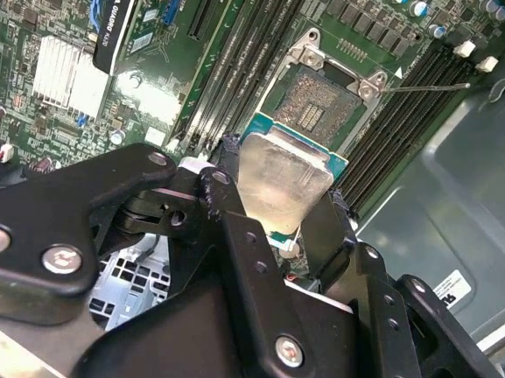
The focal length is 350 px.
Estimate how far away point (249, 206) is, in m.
0.15
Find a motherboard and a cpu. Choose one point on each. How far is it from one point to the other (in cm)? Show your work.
Motherboard: at (57, 136), depth ≈ 26.1 cm
Cpu: at (284, 171), depth ≈ 14.2 cm
Gap across the image ≈ 16.6 cm
Depth gap = 26.1 - 14.2 = 11.9 cm
Distance = √(gap across the image² + depth gap²) = √(16.6² + 11.9²) = 20.4 cm
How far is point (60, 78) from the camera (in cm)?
22.8
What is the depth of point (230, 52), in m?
0.23
